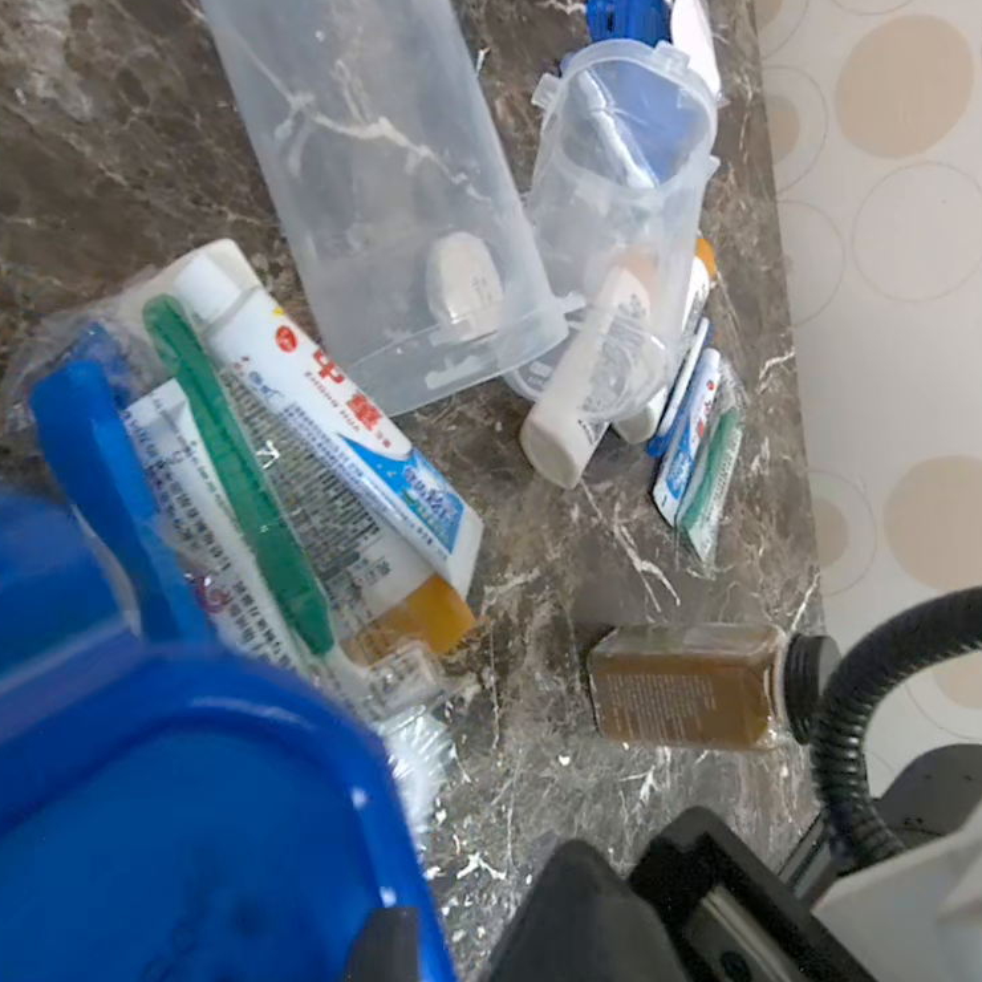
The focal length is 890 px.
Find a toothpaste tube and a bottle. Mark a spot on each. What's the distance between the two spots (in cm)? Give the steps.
Toothpaste tube: at (260, 348), depth ~ 21.3 cm
Bottle: at (711, 686), depth ~ 38.4 cm
Gap across the image ~ 19.0 cm
Depth gap = 38.4 - 21.3 = 17.1 cm
Distance = sqrt(gap across the image**2 + depth gap**2) = sqrt(19.0**2 + 17.1**2) = 25.6 cm
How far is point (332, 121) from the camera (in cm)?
26.1
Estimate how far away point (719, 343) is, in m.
0.594
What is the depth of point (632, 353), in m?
0.404
